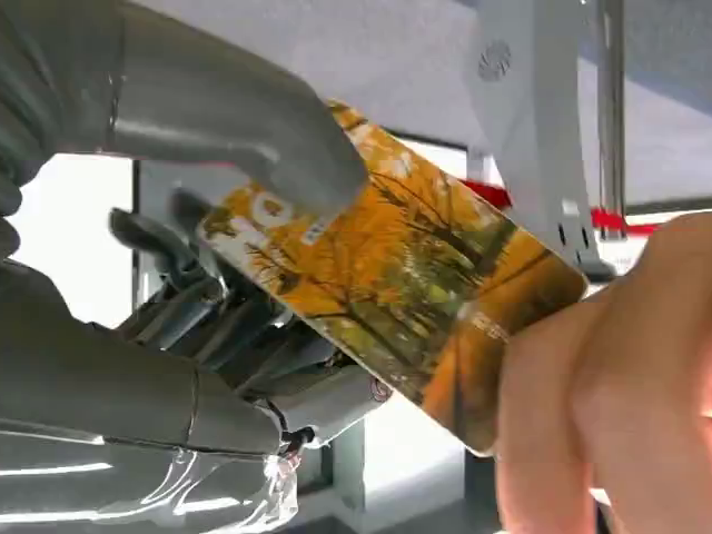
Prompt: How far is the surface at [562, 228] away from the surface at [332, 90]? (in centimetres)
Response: 193.8 cm or so.

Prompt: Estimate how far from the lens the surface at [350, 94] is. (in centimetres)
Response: 272.2 cm from the camera.

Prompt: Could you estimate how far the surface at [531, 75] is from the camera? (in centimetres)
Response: Somewhere near 105.5 cm.

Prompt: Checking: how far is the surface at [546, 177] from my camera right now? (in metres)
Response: It's about 1.054 m away.

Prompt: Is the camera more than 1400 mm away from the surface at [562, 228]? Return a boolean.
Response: false

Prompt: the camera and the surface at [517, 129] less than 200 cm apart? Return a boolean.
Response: true

